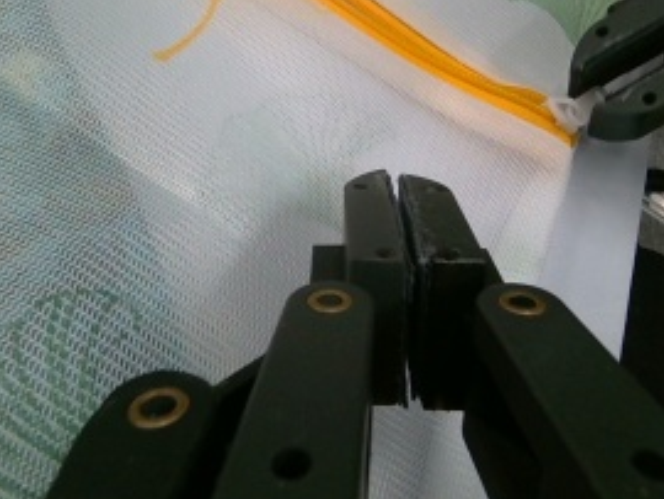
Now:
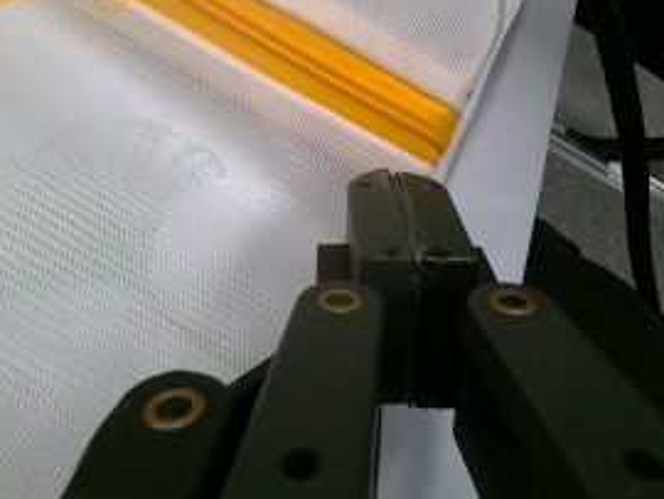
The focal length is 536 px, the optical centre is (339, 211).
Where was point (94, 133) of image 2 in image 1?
[299, 102]
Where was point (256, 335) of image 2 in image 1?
hidden
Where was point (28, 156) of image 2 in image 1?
[257, 114]
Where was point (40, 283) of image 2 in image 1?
[274, 204]
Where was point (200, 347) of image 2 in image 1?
hidden
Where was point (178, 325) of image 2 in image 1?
hidden
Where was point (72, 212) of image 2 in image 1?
[290, 157]
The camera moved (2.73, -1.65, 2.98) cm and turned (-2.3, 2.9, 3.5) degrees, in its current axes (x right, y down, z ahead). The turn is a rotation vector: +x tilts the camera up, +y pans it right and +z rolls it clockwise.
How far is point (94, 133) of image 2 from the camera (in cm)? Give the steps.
Match in image 1: (299, 102)
Lens distortion: small
Without the rotation = (299, 102) rotated by (2.3, -2.9, -3.5) degrees = (264, 82)
Parallax in x = 264 - 94 = 170 px
Pixels from centre = 264 - 339 = -75 px
Depth = (focal length * move right - pixels from centre * move ahead) / parallax = (536 * 2.73 - (-75) * 2.98) / 170 = (1463.28 - (-223.5)) / 170 = 1686.78 / 170 = 9.9 cm
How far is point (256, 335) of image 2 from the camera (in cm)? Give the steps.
Match in image 1: hidden, so can't triangulate
Depth by eye ~ 9.3 cm
